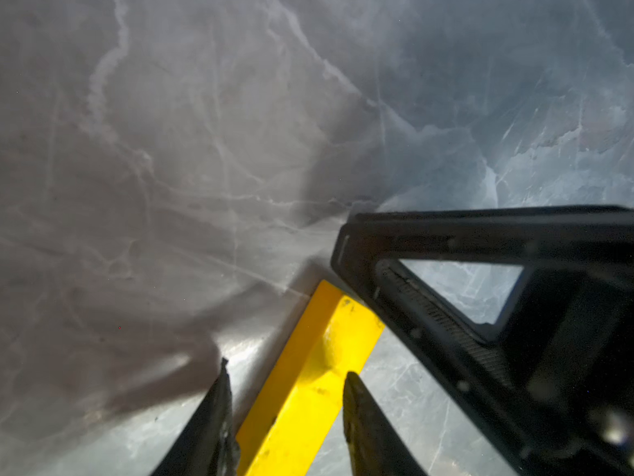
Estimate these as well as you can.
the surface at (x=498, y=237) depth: 70 mm
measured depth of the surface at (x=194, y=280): 85 mm
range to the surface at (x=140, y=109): 66 mm
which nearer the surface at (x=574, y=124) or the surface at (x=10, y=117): The surface at (x=10, y=117)
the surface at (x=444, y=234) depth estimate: 76 mm
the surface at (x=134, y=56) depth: 63 mm
